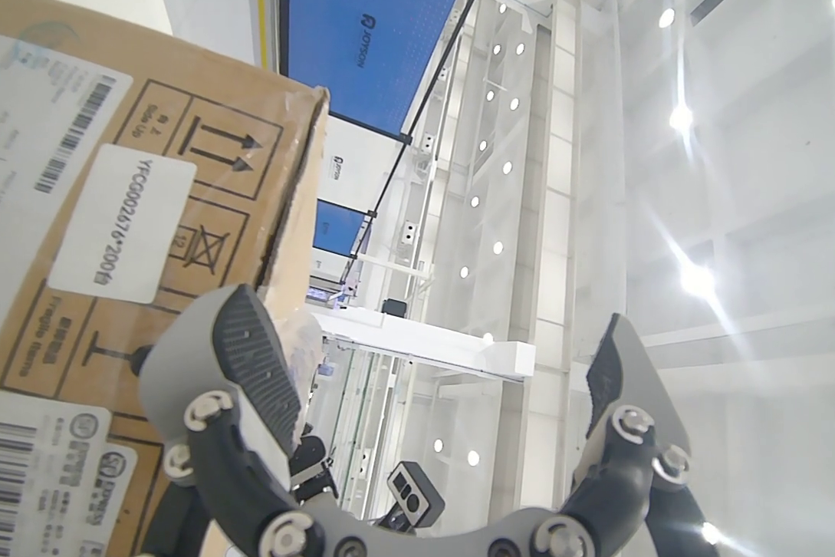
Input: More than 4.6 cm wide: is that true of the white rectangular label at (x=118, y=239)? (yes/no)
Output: no
